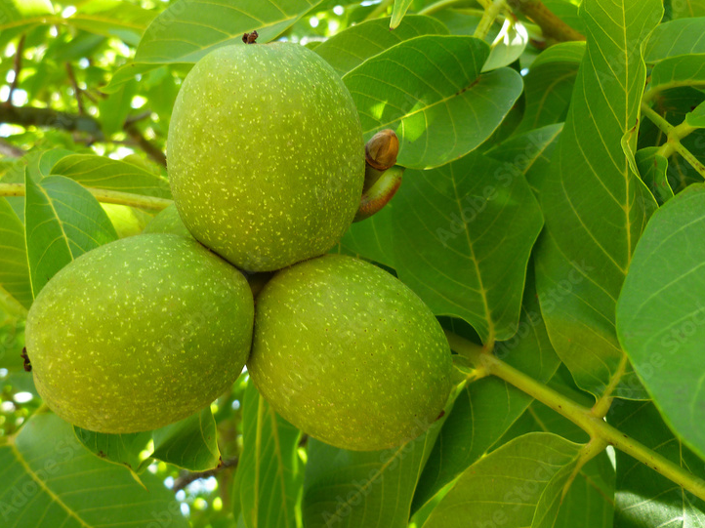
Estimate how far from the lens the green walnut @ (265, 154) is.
I'd say 21 centimeters.
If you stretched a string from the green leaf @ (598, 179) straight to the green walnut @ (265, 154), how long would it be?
Approximately 8 centimeters.
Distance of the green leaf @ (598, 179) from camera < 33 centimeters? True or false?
true
